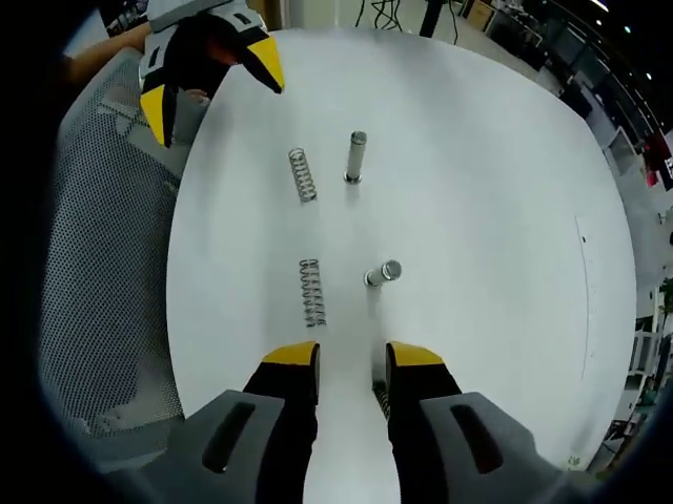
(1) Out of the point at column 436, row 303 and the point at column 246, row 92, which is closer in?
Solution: the point at column 436, row 303
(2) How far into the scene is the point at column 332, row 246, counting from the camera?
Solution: 18.4 cm
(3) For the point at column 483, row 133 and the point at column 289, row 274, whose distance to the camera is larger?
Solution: the point at column 483, row 133
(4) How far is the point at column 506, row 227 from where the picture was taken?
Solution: 20.0 cm
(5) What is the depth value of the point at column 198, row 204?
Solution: 18.8 cm
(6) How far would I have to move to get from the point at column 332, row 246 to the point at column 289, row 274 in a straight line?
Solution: 4.2 cm
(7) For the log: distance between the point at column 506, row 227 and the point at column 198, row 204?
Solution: 32.9 cm
